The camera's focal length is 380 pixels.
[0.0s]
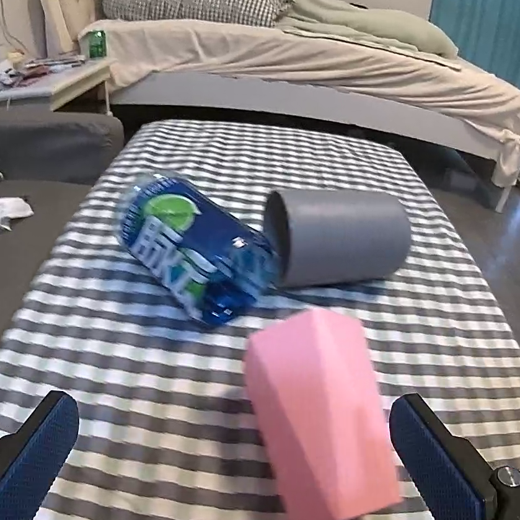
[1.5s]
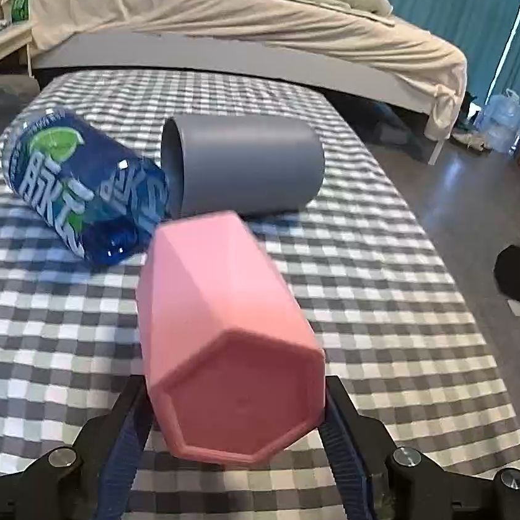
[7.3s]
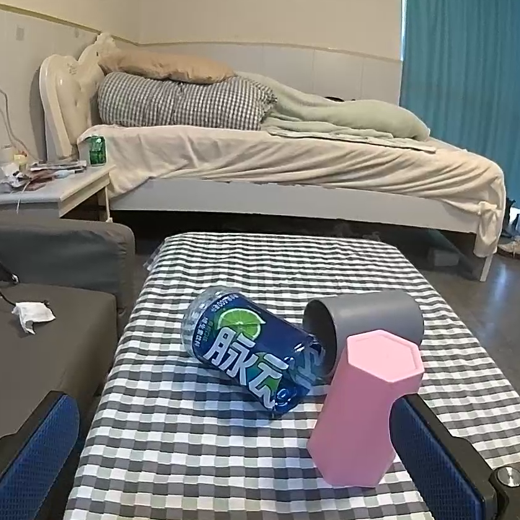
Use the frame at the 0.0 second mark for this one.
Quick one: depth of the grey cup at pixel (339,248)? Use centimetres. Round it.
25 centimeters

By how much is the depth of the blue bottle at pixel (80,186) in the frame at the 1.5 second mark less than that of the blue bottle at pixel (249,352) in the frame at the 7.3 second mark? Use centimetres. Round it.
10 centimeters

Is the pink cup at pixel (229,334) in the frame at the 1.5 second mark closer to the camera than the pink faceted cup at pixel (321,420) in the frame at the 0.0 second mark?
yes

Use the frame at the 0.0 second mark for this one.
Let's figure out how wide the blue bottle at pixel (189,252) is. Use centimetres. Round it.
6 centimeters

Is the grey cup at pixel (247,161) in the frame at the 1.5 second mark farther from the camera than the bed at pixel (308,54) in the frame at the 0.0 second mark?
no

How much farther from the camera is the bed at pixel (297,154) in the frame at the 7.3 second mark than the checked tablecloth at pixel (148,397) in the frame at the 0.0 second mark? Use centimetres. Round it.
127 centimeters

